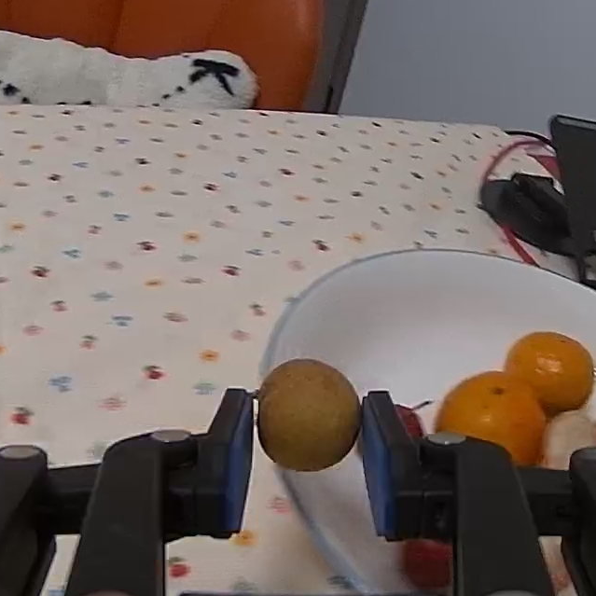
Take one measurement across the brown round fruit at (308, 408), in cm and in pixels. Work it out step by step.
Physical size: about 2.5 cm
Endpoints: (308, 359), (308, 472)
Apparent size = 472 - 359 = 113 px
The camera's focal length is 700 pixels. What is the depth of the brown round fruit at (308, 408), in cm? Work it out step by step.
Distance = focal length * physical size / apparent size = 700 * 2.5 / 113 = 15.5 cm
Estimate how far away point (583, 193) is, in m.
0.40
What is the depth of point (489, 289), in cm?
31.2
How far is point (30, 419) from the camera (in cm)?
23.2
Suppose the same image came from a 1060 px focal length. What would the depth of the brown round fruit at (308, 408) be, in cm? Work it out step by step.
Distance = focal length * physical size / apparent size = 1060 * 2.5 / 113 = 23.5 cm
